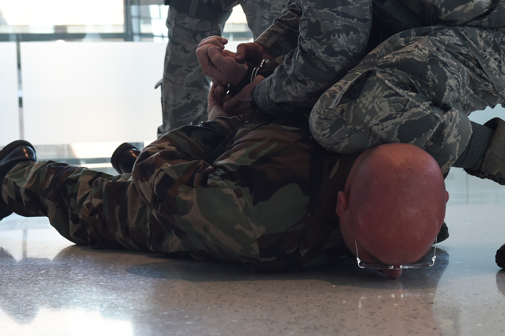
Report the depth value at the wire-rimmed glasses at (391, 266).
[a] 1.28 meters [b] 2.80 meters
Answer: a
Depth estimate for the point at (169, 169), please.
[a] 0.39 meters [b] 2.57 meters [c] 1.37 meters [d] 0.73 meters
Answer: c
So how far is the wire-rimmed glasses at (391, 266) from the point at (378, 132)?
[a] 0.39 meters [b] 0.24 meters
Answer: b
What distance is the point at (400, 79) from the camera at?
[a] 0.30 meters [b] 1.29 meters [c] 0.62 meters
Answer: b
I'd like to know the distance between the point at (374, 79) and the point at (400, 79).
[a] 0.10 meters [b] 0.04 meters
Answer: b
